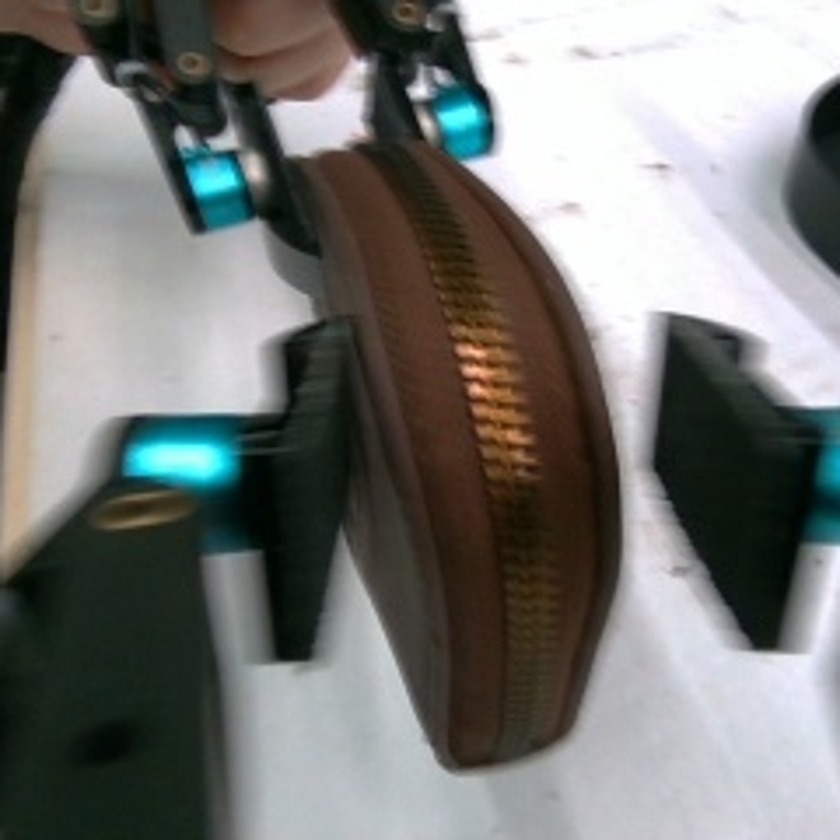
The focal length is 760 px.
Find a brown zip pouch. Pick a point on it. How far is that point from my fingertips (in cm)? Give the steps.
Where the fingertips would meet: pixel (504, 463), depth ≈ 11.2 cm
Brown zip pouch: pixel (484, 516), depth ≈ 8.9 cm
Forward = object depth - fingertip depth = 8.9 - 11.2 = -2.3 cm
Right of the fingertips ≈ -0.4 cm
Down from the fingertips ≈ 0.5 cm
Distance = √(forward² + right² + down²) = √((-2.3)² + (-0.4)² + 0.5²) = 2.4 cm
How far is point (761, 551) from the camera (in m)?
0.08
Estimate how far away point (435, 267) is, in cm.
9.6
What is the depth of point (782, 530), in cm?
8.3
